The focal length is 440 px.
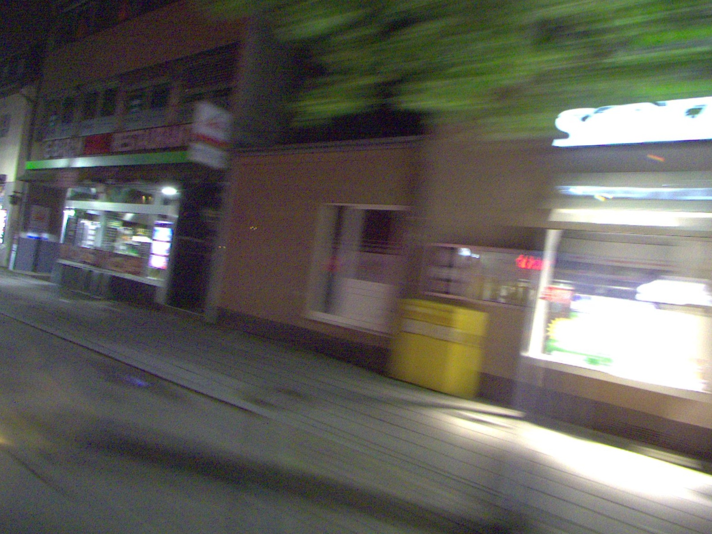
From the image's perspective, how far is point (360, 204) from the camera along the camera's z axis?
821cm

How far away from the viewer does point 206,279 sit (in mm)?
12160

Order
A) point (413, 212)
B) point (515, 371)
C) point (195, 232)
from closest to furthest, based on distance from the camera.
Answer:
1. point (515, 371)
2. point (413, 212)
3. point (195, 232)

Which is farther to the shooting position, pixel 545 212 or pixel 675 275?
pixel 675 275

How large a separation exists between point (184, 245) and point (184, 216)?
2.45 feet

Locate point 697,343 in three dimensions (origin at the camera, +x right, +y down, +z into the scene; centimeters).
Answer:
(424, 91, 526)

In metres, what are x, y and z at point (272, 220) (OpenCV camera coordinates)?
(-1.76, -0.96, 9.40)

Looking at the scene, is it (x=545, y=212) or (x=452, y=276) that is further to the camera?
(x=452, y=276)

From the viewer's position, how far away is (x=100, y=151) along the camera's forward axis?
13.8 meters

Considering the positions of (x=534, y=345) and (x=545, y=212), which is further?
(x=545, y=212)

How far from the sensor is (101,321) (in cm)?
850

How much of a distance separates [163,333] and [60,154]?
1125 cm

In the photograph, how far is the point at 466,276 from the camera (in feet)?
21.4

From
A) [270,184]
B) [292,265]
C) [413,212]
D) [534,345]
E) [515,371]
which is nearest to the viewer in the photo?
[534,345]

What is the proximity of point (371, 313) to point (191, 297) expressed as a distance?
20.4 feet

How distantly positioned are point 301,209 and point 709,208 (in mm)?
6545

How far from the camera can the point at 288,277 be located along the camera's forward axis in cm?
896

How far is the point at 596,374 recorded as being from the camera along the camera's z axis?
5.19 m

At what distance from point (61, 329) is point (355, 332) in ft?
15.7

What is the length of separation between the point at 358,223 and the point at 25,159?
651 inches

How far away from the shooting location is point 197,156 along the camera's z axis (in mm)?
9610

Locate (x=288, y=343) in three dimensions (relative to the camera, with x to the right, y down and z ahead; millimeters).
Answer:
(-1331, 1455, 8735)

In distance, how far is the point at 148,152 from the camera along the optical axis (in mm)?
12018
